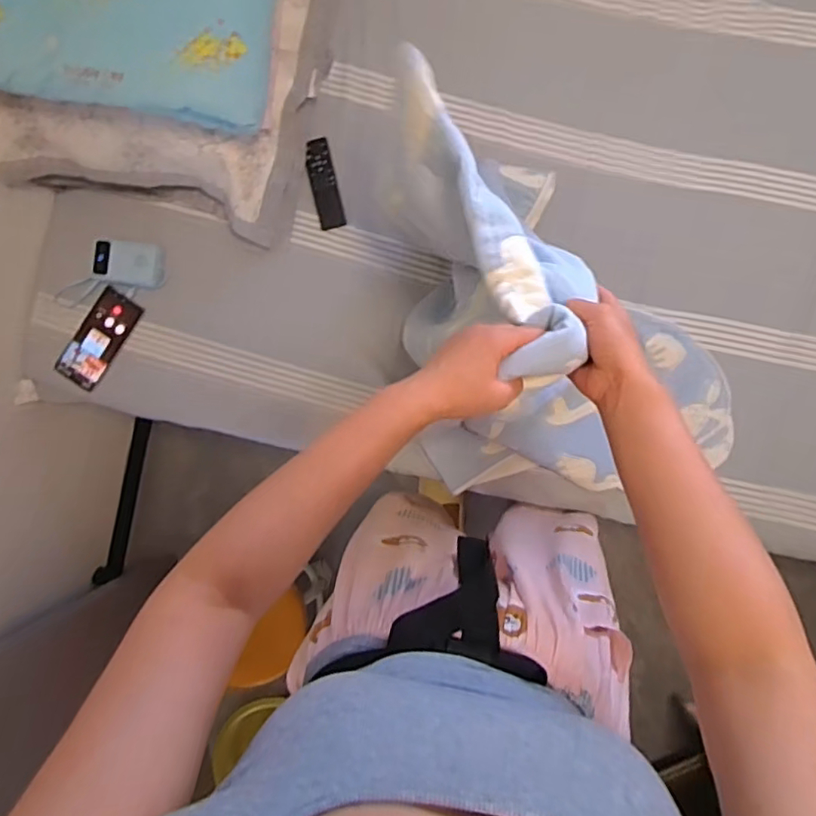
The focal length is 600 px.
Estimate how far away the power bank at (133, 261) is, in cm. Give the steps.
Opposite edges: (92, 260), (164, 268)
Physical size parallel to the image plane ≈ 11.7 cm
Size in the image = √((164 - 92)² + (268 - 260)²) = 72 px
Distance = focal length · physical size / size in the image = 600 · 11.7 / 72 = 97.5 cm
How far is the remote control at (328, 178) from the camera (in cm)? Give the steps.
Opposite edges: (312, 139), (334, 229)
Physical size parallel to the image plane ≈ 15.0 cm
Size in the image = √((334 - 312)² + (229 - 139)²) = 93 px
Distance = focal length · physical size / size in the image = 600 · 15.0 / 93 = 96.8 cm
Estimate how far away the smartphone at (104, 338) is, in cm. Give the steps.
Opposite edges: (127, 297), (71, 382)
Physical size parallel to the image plane ≈ 16.7 cm
Size in the image = √((127 - 71)² + (382 - 297)²) = 102 px
Distance = focal length · physical size / size in the image = 600 · 16.7 / 102 = 98.2 cm
